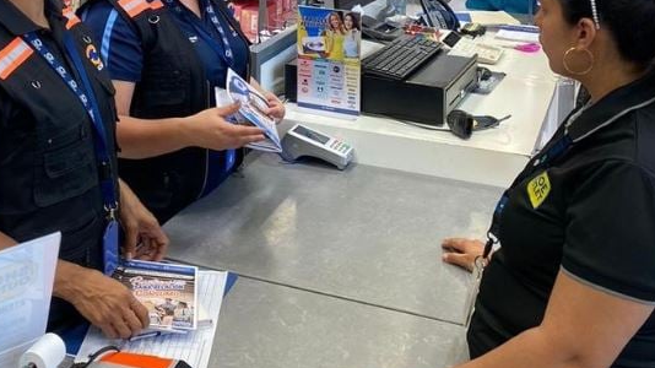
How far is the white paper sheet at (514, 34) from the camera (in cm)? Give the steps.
Endpoints: (495, 34), (539, 34)
Real size ≈ 20.5 cm
Apparent size = 539 - 495 = 44 px
Focal length ≈ 940 px
Depth = focal length * real size / apparent size = 940 * 20.5 / 44 = 438.0 cm
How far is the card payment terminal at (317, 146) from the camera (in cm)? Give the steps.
Endpoints: (281, 140), (354, 152)
Real size ≈ 21.9 cm
Apparent size = sqrt((354 - 281)^2 + (152 - 140)^2) = 74 px
Depth = focal length * real size / apparent size = 940 * 21.9 / 74 = 278.2 cm
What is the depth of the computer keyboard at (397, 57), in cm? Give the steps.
Endpoints: (363, 75), (425, 37)
Real size ≈ 25.1 cm
Apparent size = sqrt((425 - 363)^2 + (75 - 37)^2) = 73 px
Depth = focal length * real size / apparent size = 940 * 25.1 / 73 = 323.2 cm
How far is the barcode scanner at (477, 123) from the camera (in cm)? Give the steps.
Endpoints: (448, 114), (505, 121)
Real size ≈ 17.5 cm
Apparent size = sqrt((505 - 448)^2 + (121 - 114)^2) = 57 px
Depth = focal length * real size / apparent size = 940 * 17.5 / 57 = 288.6 cm
